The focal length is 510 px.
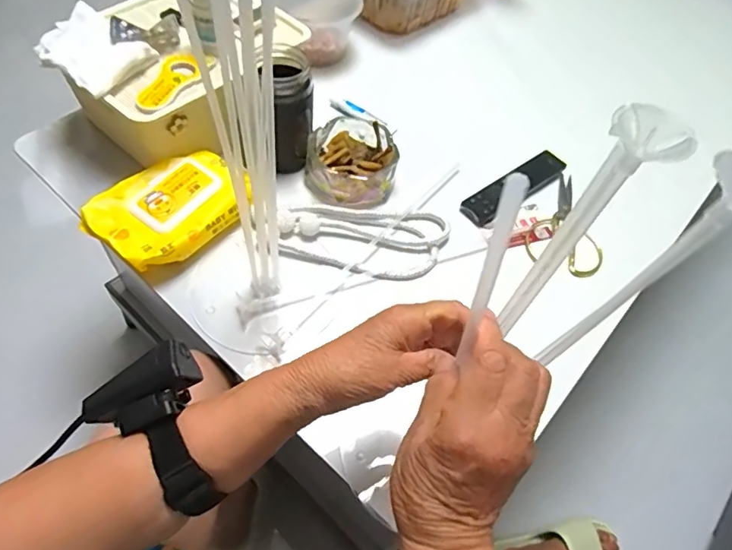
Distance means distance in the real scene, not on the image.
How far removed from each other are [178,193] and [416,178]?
0.306 metres

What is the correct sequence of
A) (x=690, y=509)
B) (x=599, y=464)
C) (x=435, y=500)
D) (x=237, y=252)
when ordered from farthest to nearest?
(x=599, y=464), (x=690, y=509), (x=237, y=252), (x=435, y=500)

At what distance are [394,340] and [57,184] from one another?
1.714 feet

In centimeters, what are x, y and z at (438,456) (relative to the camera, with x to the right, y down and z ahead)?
(3.9, 9.8, 27.9)

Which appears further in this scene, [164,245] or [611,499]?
[611,499]

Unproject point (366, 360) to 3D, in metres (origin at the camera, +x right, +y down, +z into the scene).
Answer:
(0.000, 0.054, 0.323)

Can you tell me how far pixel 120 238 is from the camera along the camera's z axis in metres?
0.527

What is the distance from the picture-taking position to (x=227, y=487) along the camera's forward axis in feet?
1.067

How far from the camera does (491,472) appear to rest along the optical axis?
27.3 cm

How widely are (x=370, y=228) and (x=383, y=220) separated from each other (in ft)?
0.063

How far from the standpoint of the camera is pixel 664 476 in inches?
39.31

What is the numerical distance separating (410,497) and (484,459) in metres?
0.050

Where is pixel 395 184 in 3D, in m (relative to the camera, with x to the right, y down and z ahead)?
(0.038, -0.117, 0.661)

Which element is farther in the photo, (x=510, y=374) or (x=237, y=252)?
(x=237, y=252)

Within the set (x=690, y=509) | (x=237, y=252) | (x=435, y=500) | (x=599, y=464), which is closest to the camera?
(x=435, y=500)

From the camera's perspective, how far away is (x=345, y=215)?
0.617 meters

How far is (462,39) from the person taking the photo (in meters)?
0.879

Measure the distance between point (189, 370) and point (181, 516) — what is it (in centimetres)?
8.7

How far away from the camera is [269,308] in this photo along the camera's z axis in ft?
1.804

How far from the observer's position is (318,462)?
955 millimetres

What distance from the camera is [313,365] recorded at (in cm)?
33.0

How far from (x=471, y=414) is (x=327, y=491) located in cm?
77.0

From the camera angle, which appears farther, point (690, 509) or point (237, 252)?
point (690, 509)
